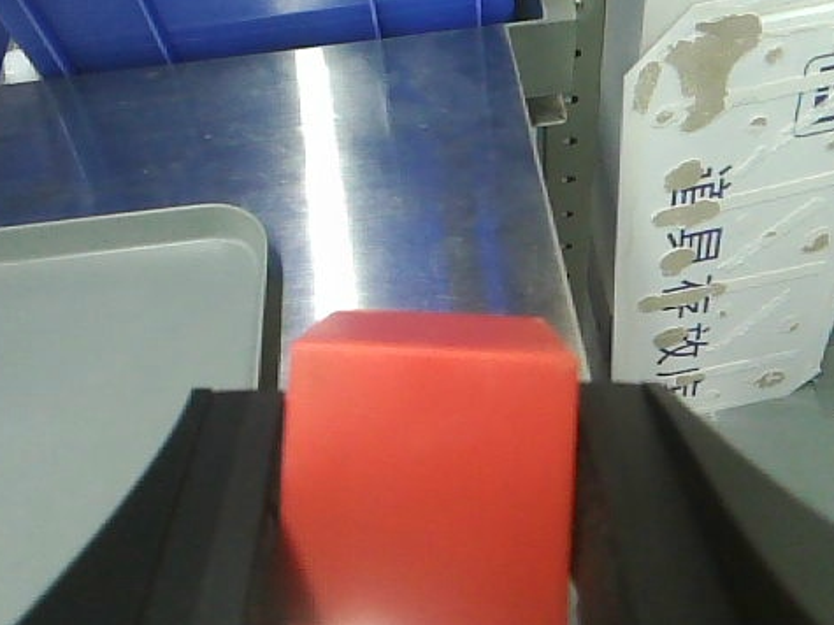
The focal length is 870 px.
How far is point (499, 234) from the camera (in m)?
0.41
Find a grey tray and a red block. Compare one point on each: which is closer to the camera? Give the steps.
Grey tray: pixel (35, 353), depth ≈ 38.9 cm
Red block: pixel (431, 423), depth ≈ 9.7 cm
Depths: 9.7 < 38.9
Closer to the camera: red block
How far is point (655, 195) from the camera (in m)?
0.90
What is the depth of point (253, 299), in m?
0.40
